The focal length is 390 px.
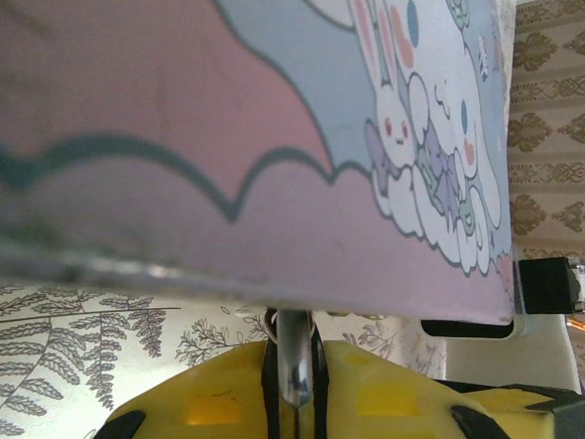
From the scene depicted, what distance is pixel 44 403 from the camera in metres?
0.099

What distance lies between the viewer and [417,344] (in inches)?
12.86

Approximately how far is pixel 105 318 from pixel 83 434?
0.105ft

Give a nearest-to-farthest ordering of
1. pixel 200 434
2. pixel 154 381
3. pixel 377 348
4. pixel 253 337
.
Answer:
pixel 200 434, pixel 154 381, pixel 253 337, pixel 377 348

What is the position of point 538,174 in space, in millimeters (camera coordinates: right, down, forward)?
(407, -74, 646)

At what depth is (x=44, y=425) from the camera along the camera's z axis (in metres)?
0.099

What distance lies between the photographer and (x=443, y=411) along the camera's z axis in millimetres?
61

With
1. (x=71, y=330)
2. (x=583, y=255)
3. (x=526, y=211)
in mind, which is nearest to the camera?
(x=71, y=330)

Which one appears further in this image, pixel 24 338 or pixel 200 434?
pixel 24 338

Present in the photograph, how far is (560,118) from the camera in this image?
635 mm

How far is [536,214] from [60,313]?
0.711 meters

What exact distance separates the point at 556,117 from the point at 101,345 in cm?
74.7

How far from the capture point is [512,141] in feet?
2.213

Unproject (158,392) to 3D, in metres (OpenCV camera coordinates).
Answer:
(-0.024, 0.031, 0.070)

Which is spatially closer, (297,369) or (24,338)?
(297,369)

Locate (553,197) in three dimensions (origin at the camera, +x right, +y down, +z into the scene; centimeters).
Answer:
(42.1, -3.5, 62.9)

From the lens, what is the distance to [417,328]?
324 mm

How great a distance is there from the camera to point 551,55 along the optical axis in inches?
25.71

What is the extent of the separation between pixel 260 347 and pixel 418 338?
27.5 centimetres

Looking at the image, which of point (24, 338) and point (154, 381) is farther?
point (154, 381)

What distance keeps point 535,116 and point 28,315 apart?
761 mm

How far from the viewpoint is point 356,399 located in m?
0.067
